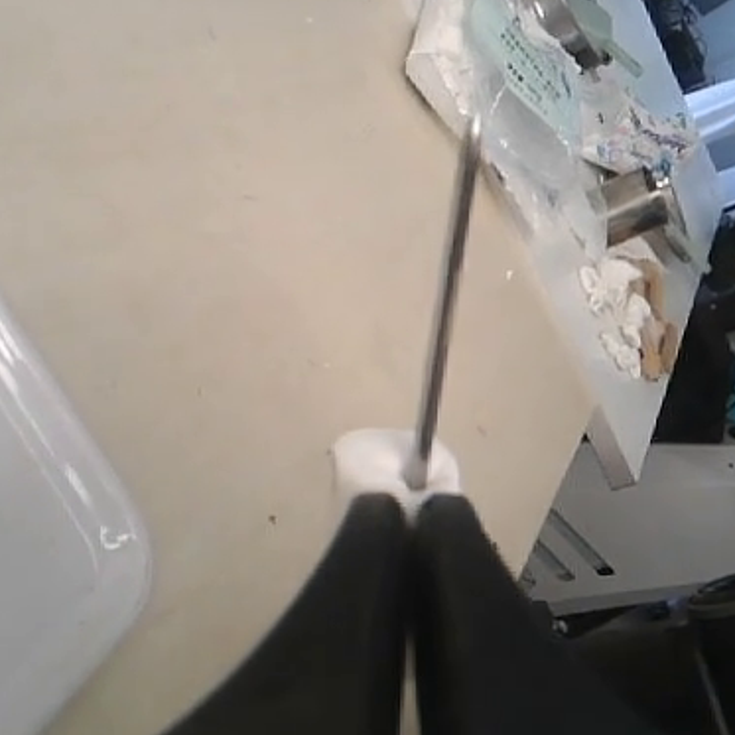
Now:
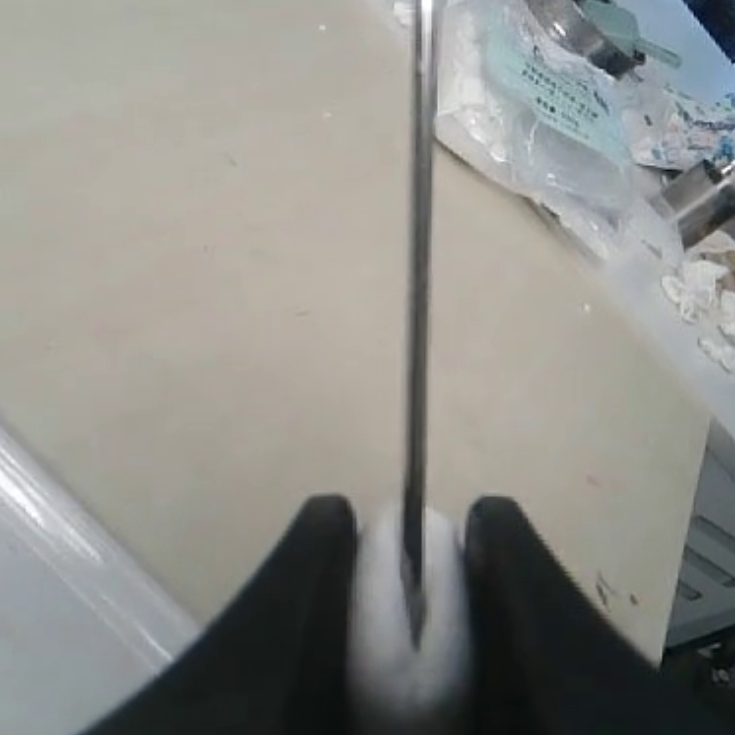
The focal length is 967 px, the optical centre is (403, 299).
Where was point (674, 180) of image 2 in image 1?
[610, 181]
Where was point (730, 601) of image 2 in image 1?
[560, 593]
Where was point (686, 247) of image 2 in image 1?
[608, 244]
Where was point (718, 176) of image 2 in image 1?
[652, 186]
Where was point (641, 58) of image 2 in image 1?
[607, 59]
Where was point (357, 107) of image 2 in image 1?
[339, 22]
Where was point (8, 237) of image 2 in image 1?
out of view
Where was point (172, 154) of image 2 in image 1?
[156, 10]
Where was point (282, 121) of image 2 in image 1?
[267, 12]
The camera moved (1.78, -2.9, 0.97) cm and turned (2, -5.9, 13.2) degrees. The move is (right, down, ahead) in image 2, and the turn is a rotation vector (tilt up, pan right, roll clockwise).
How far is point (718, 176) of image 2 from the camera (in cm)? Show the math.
Match in image 1: (652, 186)
Lens distortion: small
Corrected for the turn = (652, 186) rotated by (-2, 5.9, -13.2) degrees = (729, 150)
Shift in y = 150 - 176 = -26 px
Pixels from centre = 150 - 299 = -149 px
Depth = (focal length × move down - pixels from centre × move ahead) / shift = (967 × (-2.9) - (-149) × 0.97) / (-26) = (-2804.3 - (-144.53)) / (-26) = -2659.77 / (-26) = 102.3 cm
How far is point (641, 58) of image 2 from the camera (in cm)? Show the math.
Match in image 1: (607, 59)
Lens distortion: small
Corrected for the turn = (607, 59) rotated by (-2, 5.9, -13.2) degrees = (652, 37)
Shift in y = 37 - 58 = -21 px
Pixels from centre = 37 - 299 = -262 px
Depth = (focal length × move down - pixels from centre × move ahead) / shift = (967 × (-2.9) - (-262) × 0.97) / (-21) = (-2804.3 - (-254.14)) / (-21) = -2550.16 / (-21) = 121.4 cm
